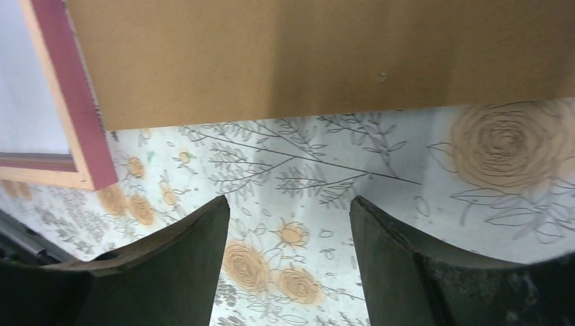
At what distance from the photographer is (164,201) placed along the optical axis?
227 millimetres

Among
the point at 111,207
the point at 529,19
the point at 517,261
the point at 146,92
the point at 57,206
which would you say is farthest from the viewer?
the point at 57,206

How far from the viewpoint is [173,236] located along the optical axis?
0.091 m

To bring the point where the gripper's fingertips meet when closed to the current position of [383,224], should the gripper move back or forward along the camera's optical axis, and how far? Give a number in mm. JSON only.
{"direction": "back", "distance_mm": 49}

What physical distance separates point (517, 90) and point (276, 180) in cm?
11.8

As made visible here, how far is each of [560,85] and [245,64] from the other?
0.434 ft

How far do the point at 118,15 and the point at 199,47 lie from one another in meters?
0.070

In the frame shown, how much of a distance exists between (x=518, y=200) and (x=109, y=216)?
307 millimetres

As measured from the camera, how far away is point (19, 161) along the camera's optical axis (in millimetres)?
308

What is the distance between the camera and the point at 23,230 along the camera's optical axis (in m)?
0.396

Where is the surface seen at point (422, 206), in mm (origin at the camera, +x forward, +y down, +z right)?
(138, 19, 62)

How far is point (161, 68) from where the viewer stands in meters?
0.182

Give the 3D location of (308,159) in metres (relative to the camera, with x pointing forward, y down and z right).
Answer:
(0.157, -0.004, 0.010)

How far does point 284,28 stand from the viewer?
140mm

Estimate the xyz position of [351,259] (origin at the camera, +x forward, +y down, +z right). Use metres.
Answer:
(0.165, 0.053, 0.035)

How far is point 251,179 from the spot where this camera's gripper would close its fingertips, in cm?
4.0

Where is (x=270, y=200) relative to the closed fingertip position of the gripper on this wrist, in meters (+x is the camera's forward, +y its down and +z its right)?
(0.029, 0.002, -0.011)

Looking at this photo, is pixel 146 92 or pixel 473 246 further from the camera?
pixel 146 92

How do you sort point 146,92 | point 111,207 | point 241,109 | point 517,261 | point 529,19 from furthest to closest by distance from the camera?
point 111,207
point 146,92
point 241,109
point 517,261
point 529,19

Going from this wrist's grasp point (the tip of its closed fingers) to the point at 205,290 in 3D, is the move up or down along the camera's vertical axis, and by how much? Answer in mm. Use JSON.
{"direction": "down", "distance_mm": 28}

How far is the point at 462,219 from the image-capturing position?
13.1 cm

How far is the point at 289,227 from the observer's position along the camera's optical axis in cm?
17.8

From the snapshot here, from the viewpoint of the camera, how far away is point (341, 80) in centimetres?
13.5

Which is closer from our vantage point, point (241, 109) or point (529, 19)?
point (529, 19)

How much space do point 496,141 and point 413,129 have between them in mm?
31

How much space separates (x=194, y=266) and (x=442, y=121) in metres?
0.112

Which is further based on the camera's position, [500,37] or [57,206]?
[57,206]
